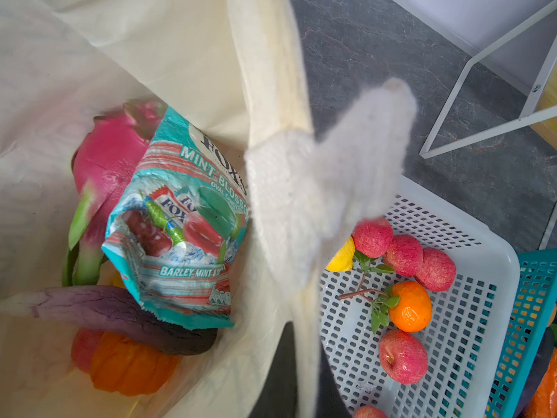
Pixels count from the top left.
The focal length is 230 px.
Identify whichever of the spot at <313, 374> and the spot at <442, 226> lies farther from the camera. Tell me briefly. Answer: The spot at <442, 226>.
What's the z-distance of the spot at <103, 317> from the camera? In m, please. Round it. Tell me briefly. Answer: Approximately 0.20 m.
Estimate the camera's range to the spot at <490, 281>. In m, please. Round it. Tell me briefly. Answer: The depth is 0.28 m.
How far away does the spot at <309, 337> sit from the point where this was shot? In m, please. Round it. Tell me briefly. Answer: 0.07 m.
